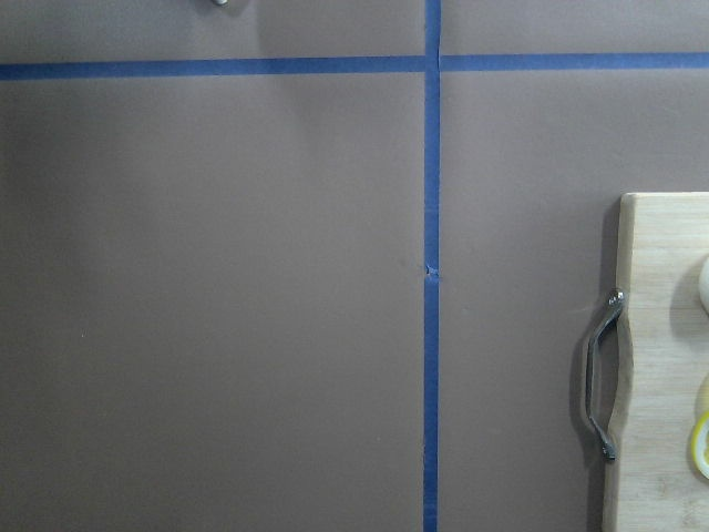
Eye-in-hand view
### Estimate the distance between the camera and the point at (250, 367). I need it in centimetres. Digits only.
34.5

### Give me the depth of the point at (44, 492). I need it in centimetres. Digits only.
35.5

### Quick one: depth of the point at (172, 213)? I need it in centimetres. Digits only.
33.4

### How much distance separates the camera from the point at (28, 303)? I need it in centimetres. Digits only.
34.1

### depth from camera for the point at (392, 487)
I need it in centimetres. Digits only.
35.2

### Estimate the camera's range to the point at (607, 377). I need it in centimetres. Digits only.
33.8

